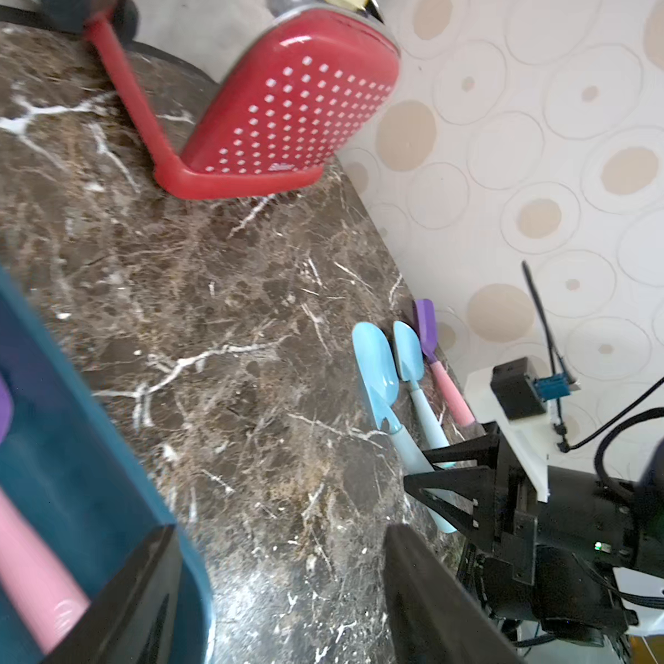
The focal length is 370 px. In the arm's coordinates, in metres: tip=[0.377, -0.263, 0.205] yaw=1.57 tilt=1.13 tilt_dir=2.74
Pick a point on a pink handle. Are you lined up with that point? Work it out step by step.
Pink handle: pixel (50, 602)
Going straight down, the gripper lands at: (80, 551)
Error right in the picture: about -0.015 m
Error up in the picture: about -0.021 m
Picture right, in the arm's axes = (cos(yaw), sin(yaw)) = (cos(1.57), sin(1.57)) = (0.001, 1.000)
Picture up, in the arm's axes = (-sin(yaw), cos(yaw)) = (-1.000, 0.001)
Move = error right * picture right + error up * picture up = -0.015 * (0.001, 1.000) + (-0.021) * (-1.000, 0.001) = (0.021, -0.015) m
New position = tip + move = (0.377, -0.263) + (0.021, -0.015) = (0.398, -0.278) m
Length of the move = sqrt(0.021^2 + (-0.015)^2) = 0.026 m
Lined up (within 0.02 m)? 0.026 >= 0.02, so no
